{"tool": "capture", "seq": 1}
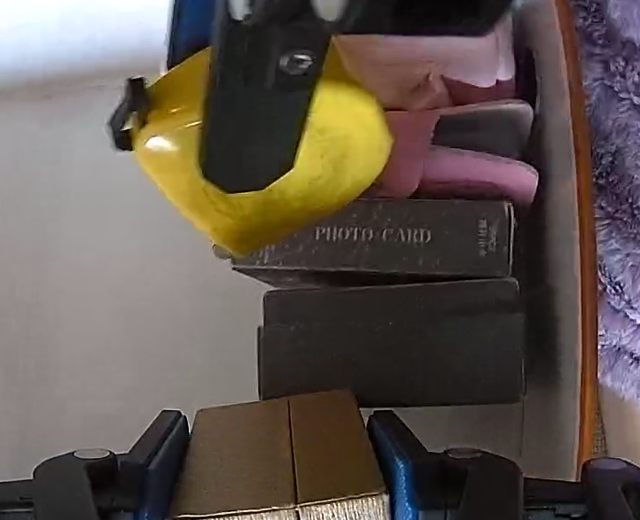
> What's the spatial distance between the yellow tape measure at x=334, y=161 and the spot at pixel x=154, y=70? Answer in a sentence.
The estimated distance from the spot at pixel x=154, y=70 to the yellow tape measure at x=334, y=161 is 173 mm.
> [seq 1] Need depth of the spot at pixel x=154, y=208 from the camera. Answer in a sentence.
The distance between the lens and the spot at pixel x=154, y=208 is 266 mm.
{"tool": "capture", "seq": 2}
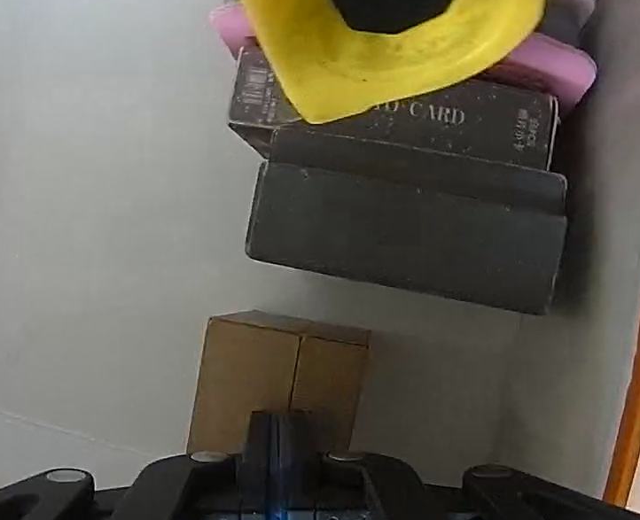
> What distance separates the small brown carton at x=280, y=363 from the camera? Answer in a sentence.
The small brown carton at x=280, y=363 has a depth from the camera of 144 mm.
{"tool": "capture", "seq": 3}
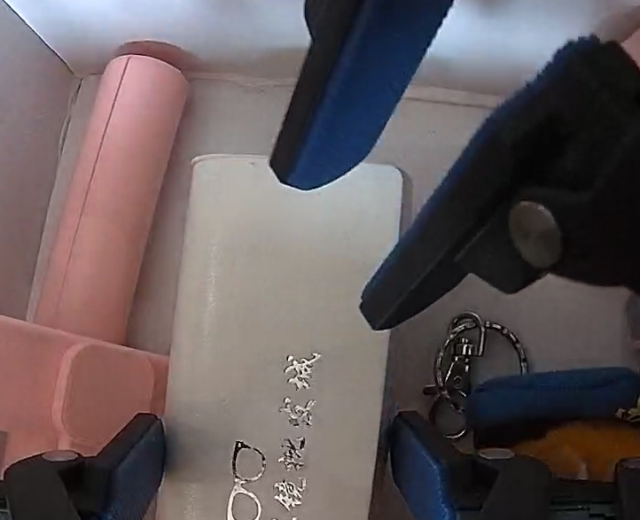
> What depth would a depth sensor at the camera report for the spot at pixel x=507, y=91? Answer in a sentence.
The spot at pixel x=507, y=91 lies at roughly 178 mm from the camera.
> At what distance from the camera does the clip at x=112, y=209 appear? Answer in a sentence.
The clip at x=112, y=209 appears at a camera distance of 176 mm.
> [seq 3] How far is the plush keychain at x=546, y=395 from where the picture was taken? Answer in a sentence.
The distance between the lens and the plush keychain at x=546, y=395 is 150 mm.
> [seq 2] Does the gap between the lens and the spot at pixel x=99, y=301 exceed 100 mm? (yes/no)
Yes.
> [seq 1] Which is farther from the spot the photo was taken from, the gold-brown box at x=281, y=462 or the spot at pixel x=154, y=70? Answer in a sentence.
From the camera's viewpoint, the farther of the gold-brown box at x=281, y=462 and the spot at pixel x=154, y=70 is the spot at pixel x=154, y=70.
